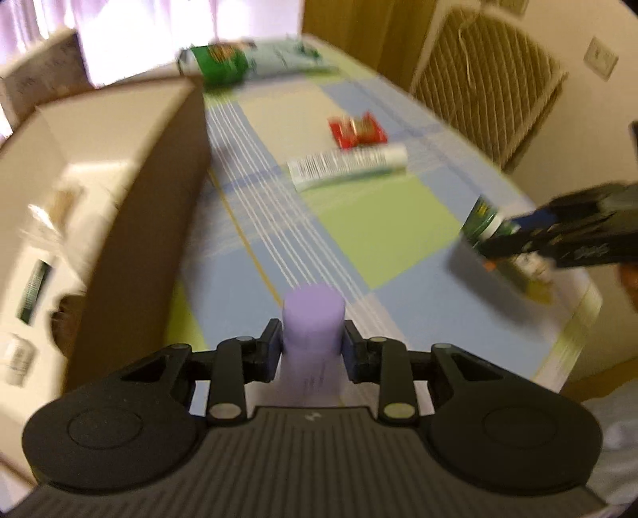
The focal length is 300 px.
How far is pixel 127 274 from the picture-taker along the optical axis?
0.153 metres

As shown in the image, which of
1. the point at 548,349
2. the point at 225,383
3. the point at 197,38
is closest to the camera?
the point at 225,383

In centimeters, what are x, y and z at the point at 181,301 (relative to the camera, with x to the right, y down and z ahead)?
(-11.3, 4.0, 23.4)

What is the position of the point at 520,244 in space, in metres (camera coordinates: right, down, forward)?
(0.152, -0.007, 0.179)

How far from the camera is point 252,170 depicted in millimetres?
329

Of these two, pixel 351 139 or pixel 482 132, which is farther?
pixel 482 132

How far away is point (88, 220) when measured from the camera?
0.265m

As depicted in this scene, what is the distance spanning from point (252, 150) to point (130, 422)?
1.132 feet

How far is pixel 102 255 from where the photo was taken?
4.90 inches

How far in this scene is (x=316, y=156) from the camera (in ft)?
1.101

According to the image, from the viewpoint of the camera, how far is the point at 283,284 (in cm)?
25.4

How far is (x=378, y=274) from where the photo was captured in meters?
0.269

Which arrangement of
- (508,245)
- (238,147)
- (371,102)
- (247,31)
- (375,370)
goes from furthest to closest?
(247,31)
(371,102)
(238,147)
(508,245)
(375,370)

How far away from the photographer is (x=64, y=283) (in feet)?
0.729

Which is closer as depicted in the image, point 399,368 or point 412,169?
point 399,368

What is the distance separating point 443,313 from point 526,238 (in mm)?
108

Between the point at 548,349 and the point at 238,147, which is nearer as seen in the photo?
the point at 548,349

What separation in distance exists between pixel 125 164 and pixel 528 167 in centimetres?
99.3

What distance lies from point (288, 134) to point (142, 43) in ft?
4.138

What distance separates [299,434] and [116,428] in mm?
40

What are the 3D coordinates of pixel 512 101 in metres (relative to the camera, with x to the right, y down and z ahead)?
(0.547, -0.420, 0.600)

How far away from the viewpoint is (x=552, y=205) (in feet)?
0.624

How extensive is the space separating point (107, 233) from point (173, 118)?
0.383ft
